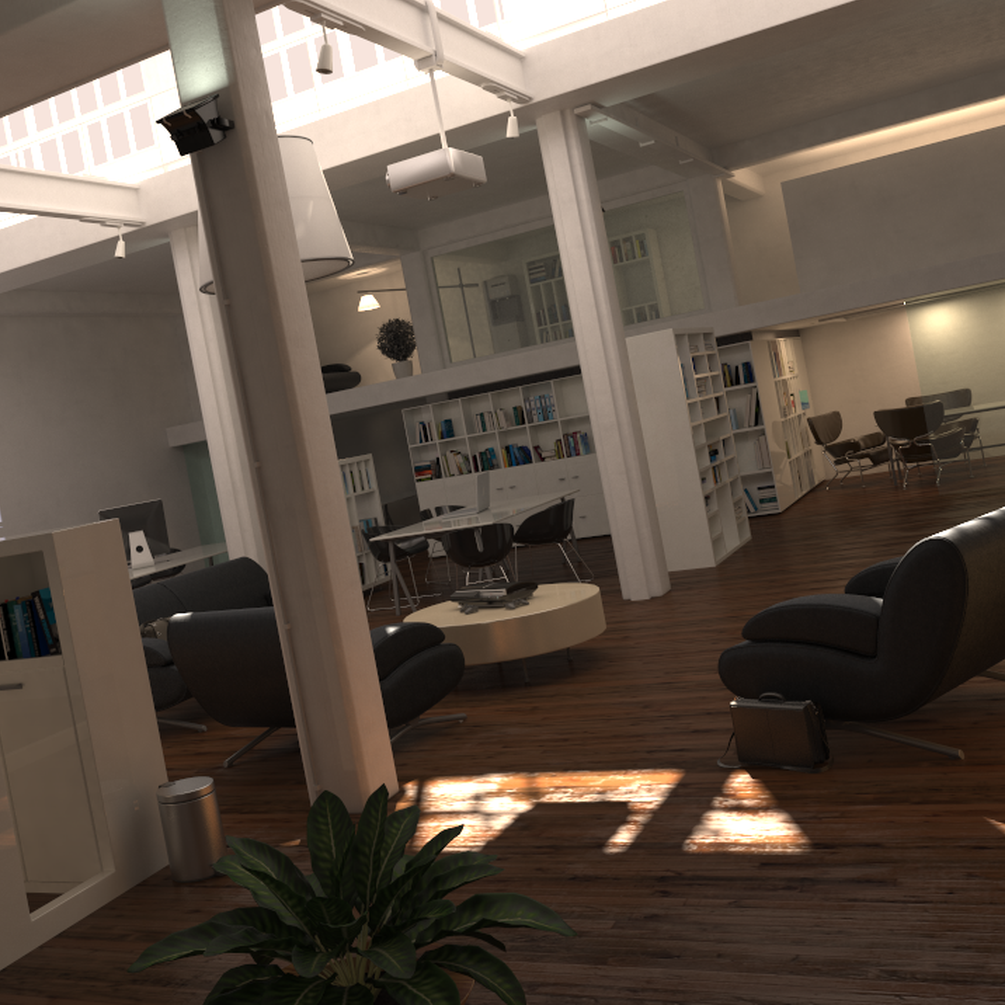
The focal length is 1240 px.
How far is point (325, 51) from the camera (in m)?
8.460
